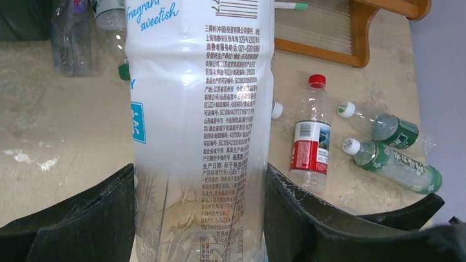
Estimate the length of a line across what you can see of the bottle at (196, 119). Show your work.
Actual span ≈ 5.4 cm
Edge pixels: (132, 119), (270, 119)
Apparent span = 270 − 132 = 138 px
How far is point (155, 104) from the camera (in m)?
0.099
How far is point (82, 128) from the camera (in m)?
0.436
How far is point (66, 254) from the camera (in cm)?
7.0
